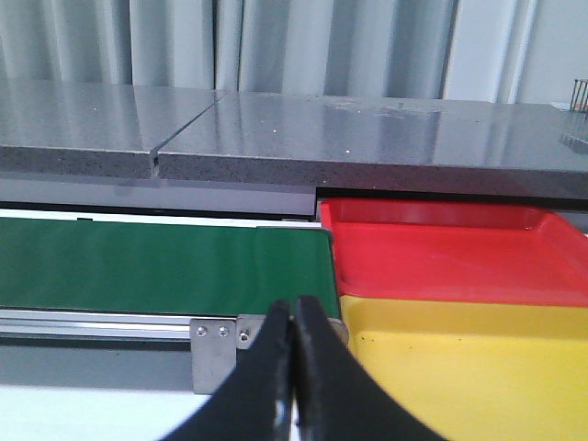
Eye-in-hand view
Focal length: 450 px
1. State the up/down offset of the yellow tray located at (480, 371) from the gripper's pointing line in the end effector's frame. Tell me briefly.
Estimate: 18.8 centimetres down.
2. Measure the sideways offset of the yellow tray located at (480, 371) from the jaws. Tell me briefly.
Maybe 15.3 centimetres right.
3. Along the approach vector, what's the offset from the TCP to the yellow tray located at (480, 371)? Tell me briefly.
21.1 centimetres from the fingertips.
